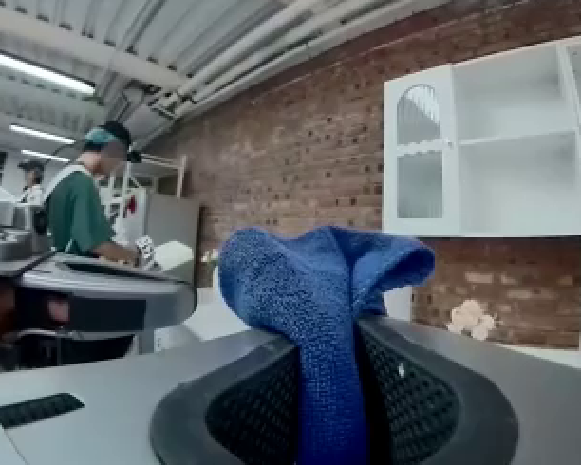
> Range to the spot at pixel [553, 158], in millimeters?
Around 751 mm.
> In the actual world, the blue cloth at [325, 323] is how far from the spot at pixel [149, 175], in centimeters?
Estimated: 399.3 cm.
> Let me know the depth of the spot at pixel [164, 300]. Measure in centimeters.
The depth is 18.0 cm.
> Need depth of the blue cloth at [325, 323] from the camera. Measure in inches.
Estimated at 3.7 in.
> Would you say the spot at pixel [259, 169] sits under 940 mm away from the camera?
no
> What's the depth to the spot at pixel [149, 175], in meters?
Looks like 3.559 m.
